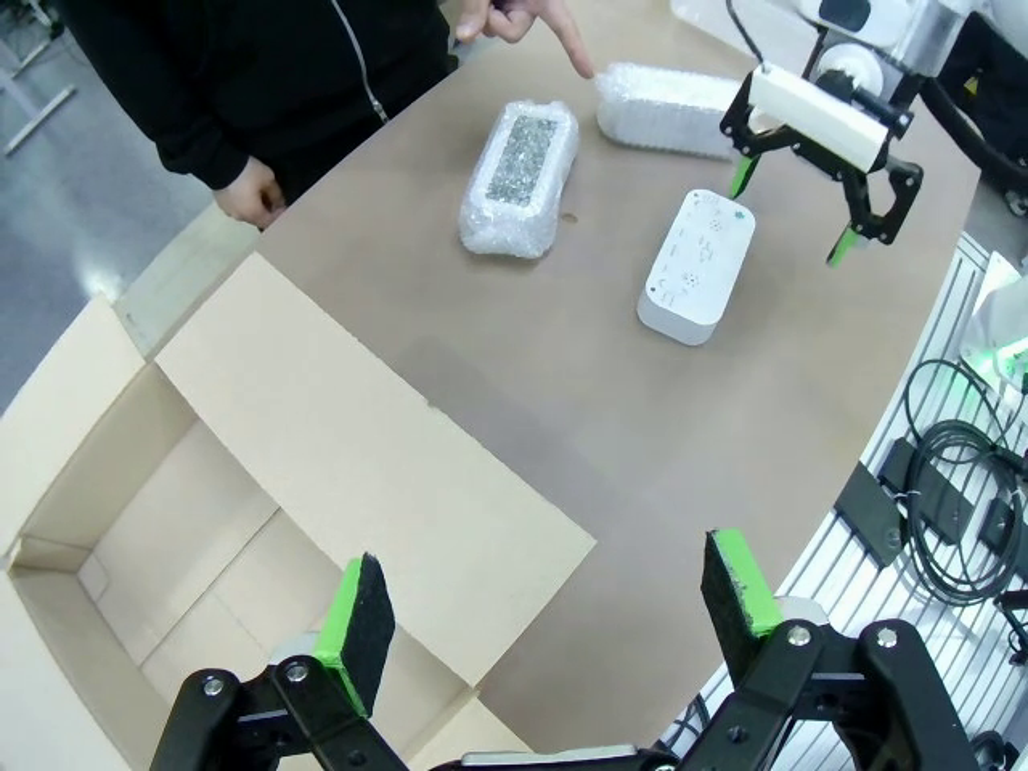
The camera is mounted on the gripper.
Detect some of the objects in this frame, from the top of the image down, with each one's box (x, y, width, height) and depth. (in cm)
bubble wrapped package: [598, 63, 142, 96], 50.6 cm
bubble wrapped package: [459, 101, 119, 158], 49.2 cm
white rectangular device: [638, 190, 117, 155], 46.8 cm
open cardboard box: [0, 255, 593, 513], 46.9 cm
coiled black cable: [904, 419, 119, 188], 59.2 cm

